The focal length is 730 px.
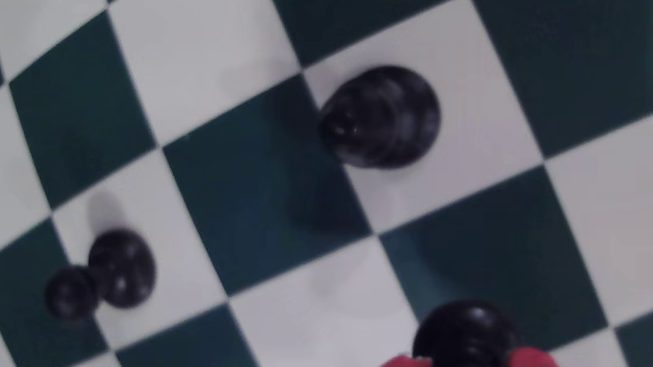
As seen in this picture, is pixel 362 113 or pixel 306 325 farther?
pixel 306 325

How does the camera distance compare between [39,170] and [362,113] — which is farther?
[39,170]

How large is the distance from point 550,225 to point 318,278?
0.049m

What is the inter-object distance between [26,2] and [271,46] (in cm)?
7.2

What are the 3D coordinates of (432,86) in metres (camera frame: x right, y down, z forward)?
(0.021, -0.019, 0.142)

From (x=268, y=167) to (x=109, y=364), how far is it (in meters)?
0.066

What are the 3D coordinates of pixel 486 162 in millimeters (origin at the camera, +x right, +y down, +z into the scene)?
(31, -4, 141)

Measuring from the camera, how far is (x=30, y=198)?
0.169 metres

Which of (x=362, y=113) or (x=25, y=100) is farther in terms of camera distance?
(x=25, y=100)

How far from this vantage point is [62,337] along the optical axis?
0.561ft

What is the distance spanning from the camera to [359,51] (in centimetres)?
14.5

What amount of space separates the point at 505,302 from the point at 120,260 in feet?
0.274

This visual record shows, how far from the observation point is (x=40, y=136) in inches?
6.54

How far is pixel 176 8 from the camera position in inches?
6.05

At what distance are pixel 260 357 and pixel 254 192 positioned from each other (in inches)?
1.45

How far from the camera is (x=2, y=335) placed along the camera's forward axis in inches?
6.97

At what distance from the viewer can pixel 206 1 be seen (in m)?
0.152

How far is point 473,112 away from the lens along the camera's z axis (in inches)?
5.53

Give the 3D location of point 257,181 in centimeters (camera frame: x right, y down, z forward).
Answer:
(-1.5, -0.1, 15.3)

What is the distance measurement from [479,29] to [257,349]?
0.083 meters

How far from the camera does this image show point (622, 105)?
0.436 feet
